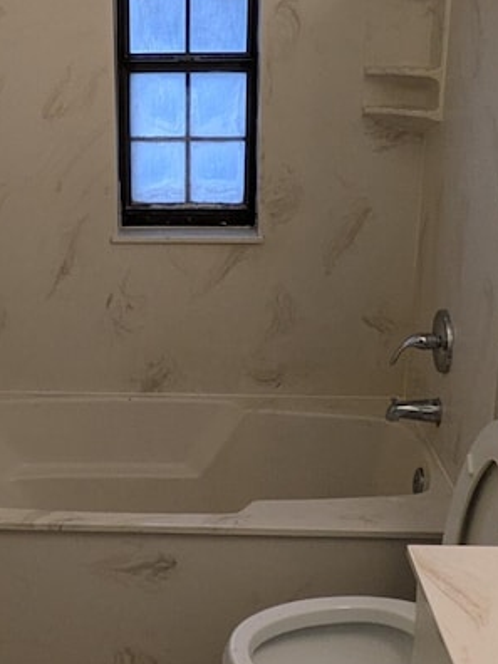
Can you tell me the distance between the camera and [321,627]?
2082 millimetres

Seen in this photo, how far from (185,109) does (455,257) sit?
100 centimetres

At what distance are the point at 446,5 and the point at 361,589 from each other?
1.52m

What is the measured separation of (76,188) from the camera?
9.38 ft

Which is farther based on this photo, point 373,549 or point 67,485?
point 67,485

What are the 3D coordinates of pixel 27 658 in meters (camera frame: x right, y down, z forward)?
(-0.57, 0.83, 2.41)

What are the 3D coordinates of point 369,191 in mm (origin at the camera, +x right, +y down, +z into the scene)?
(364, -431, 2899)

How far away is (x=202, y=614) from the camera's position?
93.7 inches

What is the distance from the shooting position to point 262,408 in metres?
3.06

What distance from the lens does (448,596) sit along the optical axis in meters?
1.42

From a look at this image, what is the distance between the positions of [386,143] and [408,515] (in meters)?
1.12

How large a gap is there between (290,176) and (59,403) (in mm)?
1047

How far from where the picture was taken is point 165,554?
7.61 feet

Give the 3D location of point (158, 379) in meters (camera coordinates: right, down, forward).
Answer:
(-0.30, 0.16, 3.08)

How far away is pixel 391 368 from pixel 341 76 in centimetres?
93

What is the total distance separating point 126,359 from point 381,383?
0.83 m

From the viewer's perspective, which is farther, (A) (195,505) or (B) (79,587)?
(A) (195,505)

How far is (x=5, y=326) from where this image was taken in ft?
9.82

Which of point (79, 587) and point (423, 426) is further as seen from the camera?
point (423, 426)

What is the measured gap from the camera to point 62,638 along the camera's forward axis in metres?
2.39

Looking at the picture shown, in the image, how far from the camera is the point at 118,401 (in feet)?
10.0
